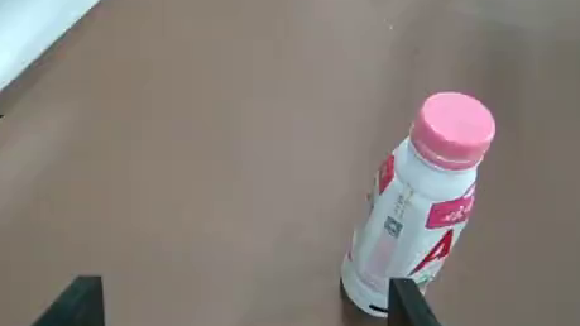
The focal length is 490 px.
Comparing the bottle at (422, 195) and the pink cap at (454, 125), the physically smaller object is the pink cap.
In image terms, the vertical direction the pink cap at (454, 125) must move to reach the bottle is down.
